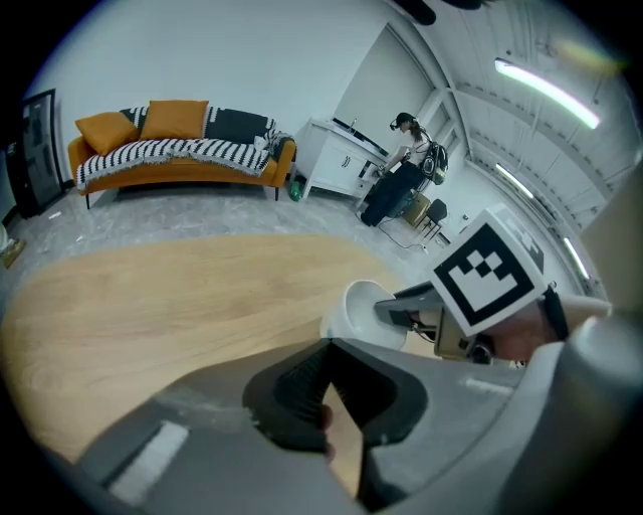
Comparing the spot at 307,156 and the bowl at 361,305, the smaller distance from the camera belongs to the bowl at 361,305.
